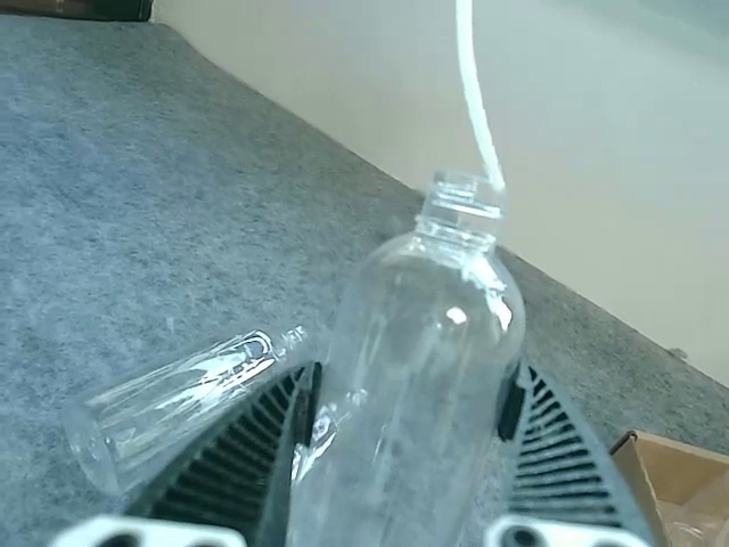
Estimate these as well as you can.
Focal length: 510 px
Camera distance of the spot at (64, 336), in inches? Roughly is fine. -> 10 in
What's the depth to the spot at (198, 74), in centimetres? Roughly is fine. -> 56 cm
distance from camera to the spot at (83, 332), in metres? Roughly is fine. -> 0.25 m
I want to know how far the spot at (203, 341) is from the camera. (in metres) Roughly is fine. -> 0.27 m
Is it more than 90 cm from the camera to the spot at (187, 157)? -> no
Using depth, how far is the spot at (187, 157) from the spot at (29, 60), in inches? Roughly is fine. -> 7 in
